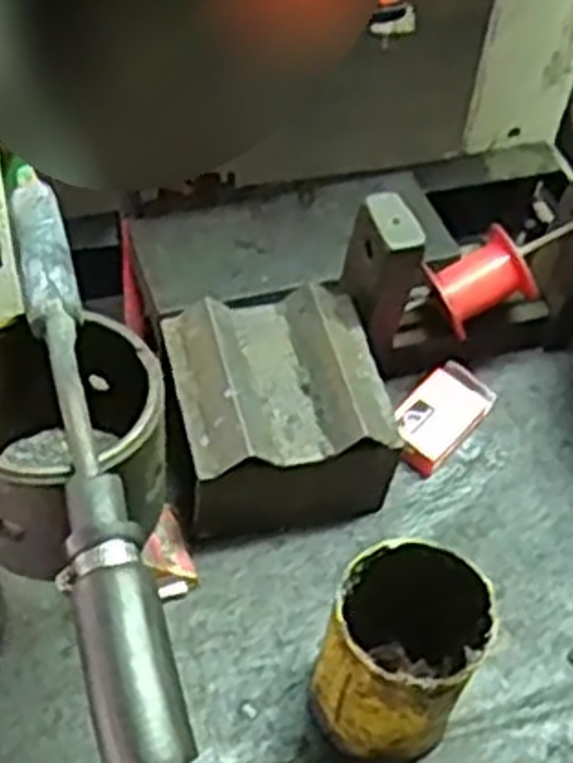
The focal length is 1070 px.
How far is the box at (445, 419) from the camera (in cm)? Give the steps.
Edge pixels: (476, 376), (401, 457)
True size ≈ 7.1 cm
Size in pixels = √((476 − 401)² + (457 − 376)²) = 110 px
Distance = focal length × true size / size in pixels = 1070 × 7.1 / 110 = 69.1 cm
